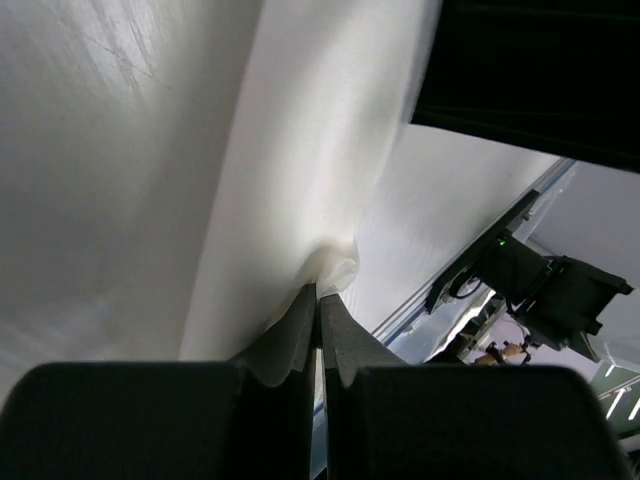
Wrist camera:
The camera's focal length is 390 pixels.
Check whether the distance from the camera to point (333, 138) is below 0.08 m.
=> nope
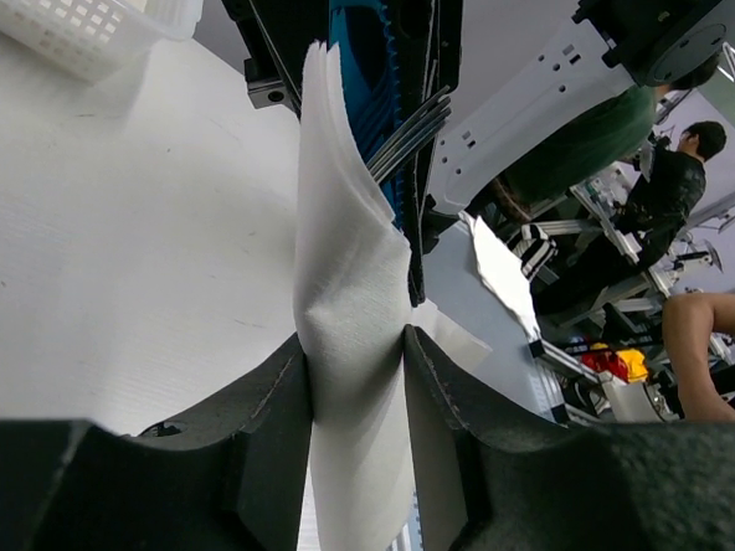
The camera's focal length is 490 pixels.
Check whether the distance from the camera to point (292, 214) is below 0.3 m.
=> nope
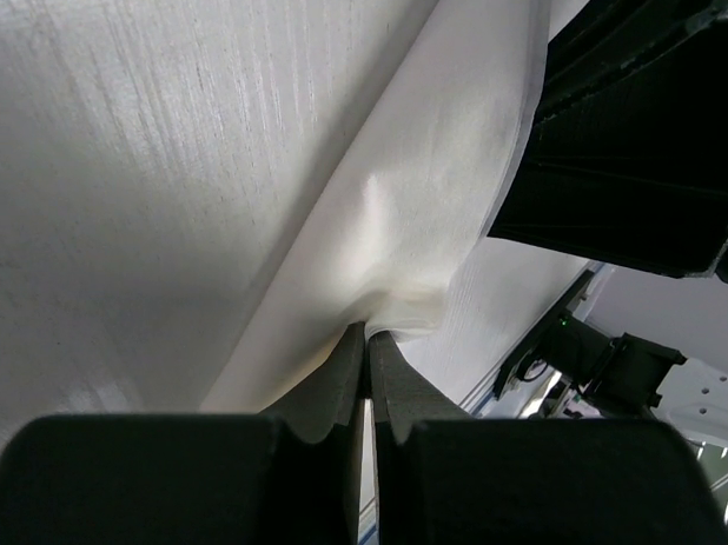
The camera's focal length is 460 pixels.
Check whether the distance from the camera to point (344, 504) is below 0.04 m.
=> nope
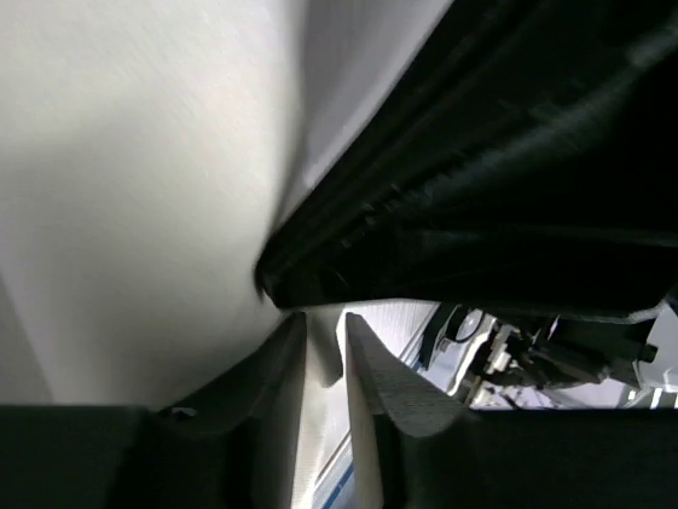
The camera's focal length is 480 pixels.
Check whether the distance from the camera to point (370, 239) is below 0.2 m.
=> yep
